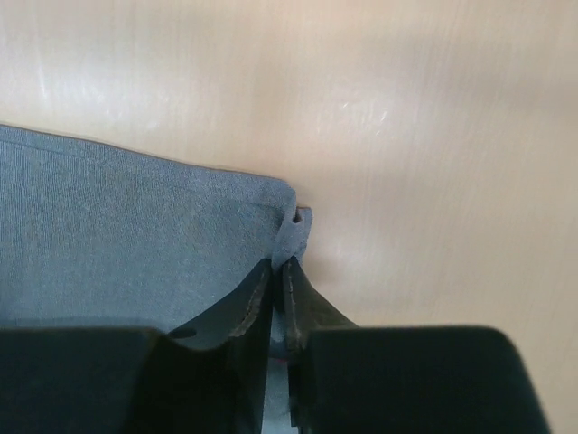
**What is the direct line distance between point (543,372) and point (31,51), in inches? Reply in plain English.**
The segment joining point (543,372) and point (31,51) has a length of 10.4 in.

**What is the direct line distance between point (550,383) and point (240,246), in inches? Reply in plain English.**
The segment joining point (550,383) and point (240,246) has a length of 7.0 in.

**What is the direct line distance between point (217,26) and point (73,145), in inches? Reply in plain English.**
The segment joining point (217,26) and point (73,145) has a length of 2.7 in.

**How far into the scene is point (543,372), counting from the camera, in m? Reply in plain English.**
Point (543,372) appears at a camera distance of 0.182 m.

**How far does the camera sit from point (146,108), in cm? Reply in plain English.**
The z-distance from the camera to point (146,108) is 12.6 cm.

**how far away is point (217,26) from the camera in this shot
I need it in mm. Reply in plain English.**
The camera sees point (217,26) at a depth of 120 mm.

